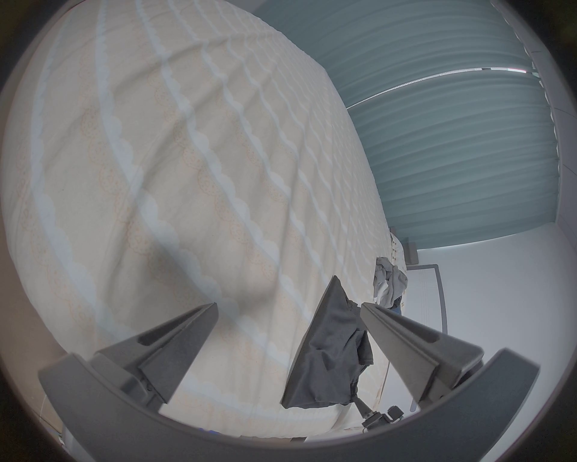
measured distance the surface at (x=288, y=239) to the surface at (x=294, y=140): 18 cm.
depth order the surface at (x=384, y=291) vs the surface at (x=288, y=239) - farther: The surface at (x=384, y=291).
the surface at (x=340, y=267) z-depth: 32 cm.
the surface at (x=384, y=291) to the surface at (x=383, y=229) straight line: 54 cm.
